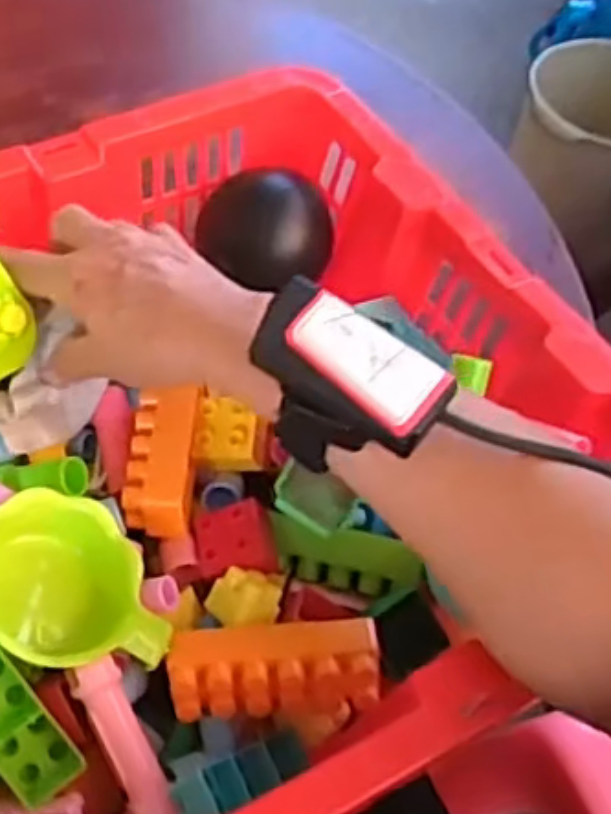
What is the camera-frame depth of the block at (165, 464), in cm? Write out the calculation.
Edges: (173, 388), (155, 541)
Physical span across the line of sight ≈ 7.2 cm
Apparent span = √((173 − 155)² + (541 − 388)²) = 154 px
Focal length ≈ 1030 px
Distance = focal length × physical span ÷ apparent span = 1030 × 7.2 ÷ 154 = 48.2 cm
